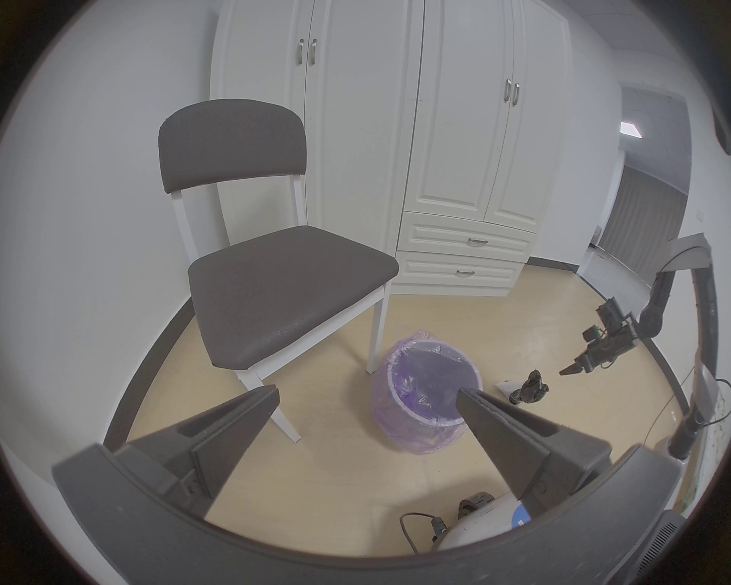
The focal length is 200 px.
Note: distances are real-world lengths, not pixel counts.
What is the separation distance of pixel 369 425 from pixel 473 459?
334 mm

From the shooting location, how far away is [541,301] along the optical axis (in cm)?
111.8

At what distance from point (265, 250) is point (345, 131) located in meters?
0.537

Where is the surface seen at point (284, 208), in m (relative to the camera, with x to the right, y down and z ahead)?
(-0.333, -0.353, 0.748)

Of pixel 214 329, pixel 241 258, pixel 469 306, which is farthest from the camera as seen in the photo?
pixel 469 306

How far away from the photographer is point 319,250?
0.437 meters

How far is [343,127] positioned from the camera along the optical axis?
57.8 centimetres

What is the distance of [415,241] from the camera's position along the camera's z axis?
86.7 centimetres

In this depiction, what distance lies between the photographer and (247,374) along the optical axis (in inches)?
10.13

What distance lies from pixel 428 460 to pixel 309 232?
0.727 m

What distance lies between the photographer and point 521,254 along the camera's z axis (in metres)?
0.914

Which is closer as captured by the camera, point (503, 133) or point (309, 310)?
point (309, 310)

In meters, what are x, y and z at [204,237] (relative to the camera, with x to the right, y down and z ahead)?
(-0.838, -0.288, 0.831)

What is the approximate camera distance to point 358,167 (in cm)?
67.3

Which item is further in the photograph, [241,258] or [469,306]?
[469,306]

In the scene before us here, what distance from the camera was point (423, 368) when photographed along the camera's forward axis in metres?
0.485

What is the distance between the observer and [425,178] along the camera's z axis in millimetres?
702

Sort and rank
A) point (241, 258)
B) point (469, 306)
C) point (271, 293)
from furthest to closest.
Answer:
point (469, 306), point (241, 258), point (271, 293)

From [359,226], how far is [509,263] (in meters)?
0.853

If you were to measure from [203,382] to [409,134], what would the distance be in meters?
1.182

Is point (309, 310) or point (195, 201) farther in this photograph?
point (195, 201)

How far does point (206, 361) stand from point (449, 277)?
118.7cm

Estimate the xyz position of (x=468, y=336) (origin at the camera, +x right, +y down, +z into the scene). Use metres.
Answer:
(0.476, 0.199, 0.842)
